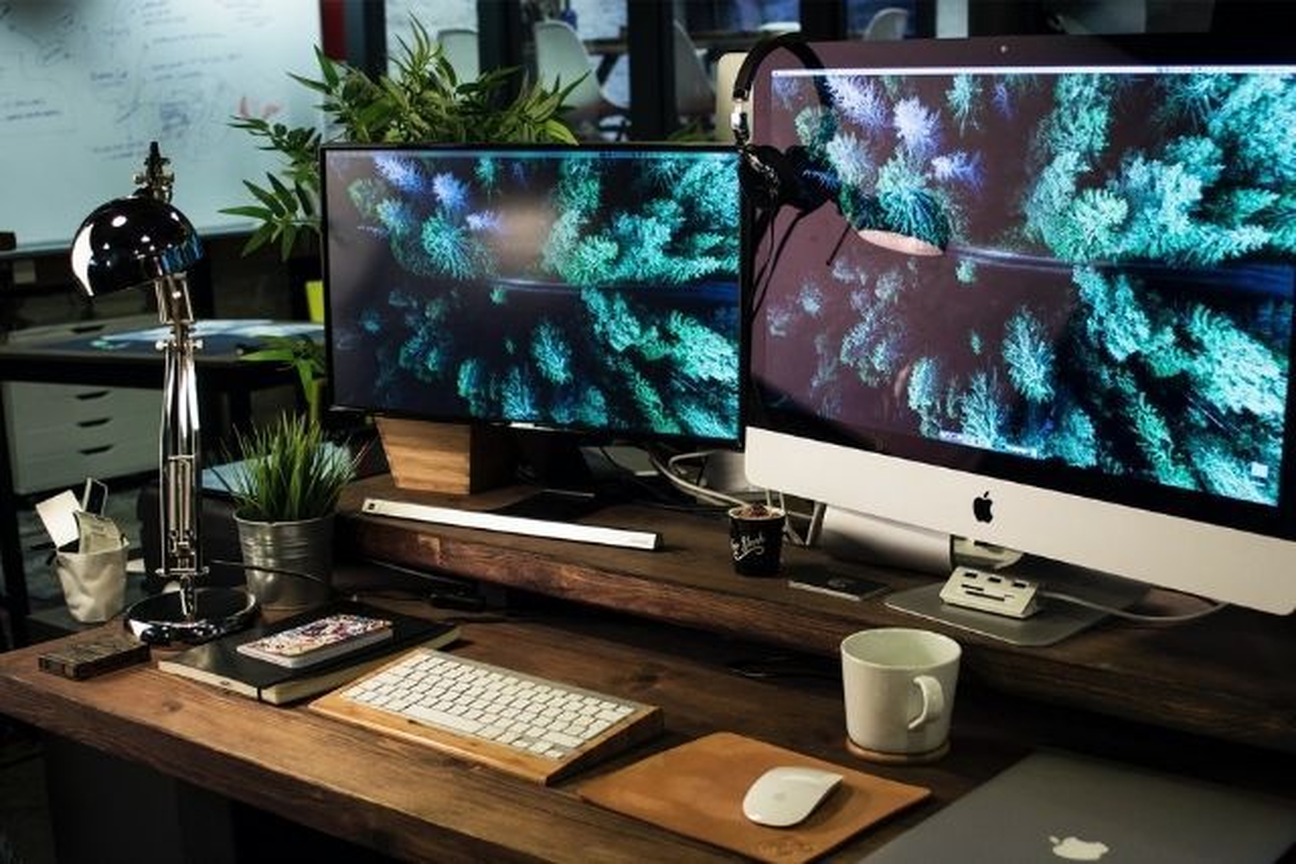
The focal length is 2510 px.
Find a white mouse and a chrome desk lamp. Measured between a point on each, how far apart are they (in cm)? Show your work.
White mouse: pixel (788, 794), depth ≈ 188.6 cm
Chrome desk lamp: pixel (165, 268), depth ≈ 228.3 cm
Gap across the image ≈ 69.0 cm
Depth gap = 228.3 − 188.6 = 39.7 cm
Distance = √(gap across the image² + depth gap²) = √(69.0² + 39.7²) = 79.6 cm
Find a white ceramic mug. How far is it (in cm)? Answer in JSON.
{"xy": [900, 690], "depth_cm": 195.8}
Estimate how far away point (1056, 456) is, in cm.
200.0
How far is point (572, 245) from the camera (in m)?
2.368
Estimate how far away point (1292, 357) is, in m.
1.846
